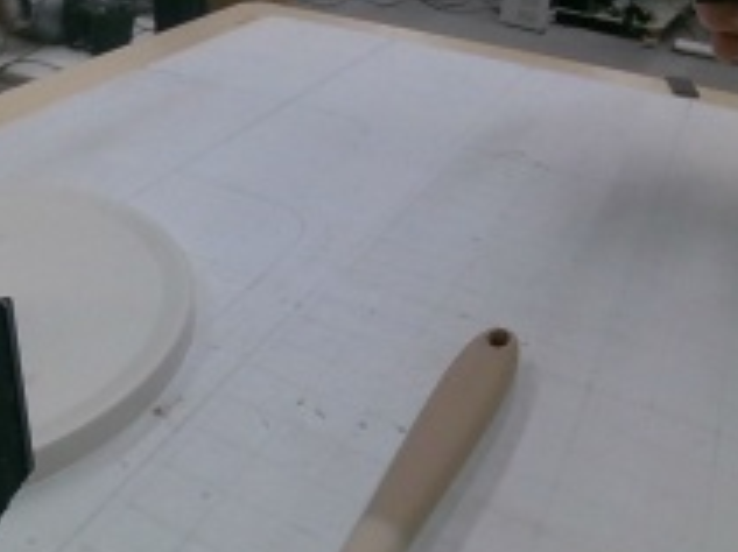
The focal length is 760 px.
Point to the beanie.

No beanie in view, so I can't say.

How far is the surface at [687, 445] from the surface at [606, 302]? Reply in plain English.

92mm

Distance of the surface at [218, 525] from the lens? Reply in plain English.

It's 235mm away.

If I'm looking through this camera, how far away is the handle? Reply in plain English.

244mm, roughly.

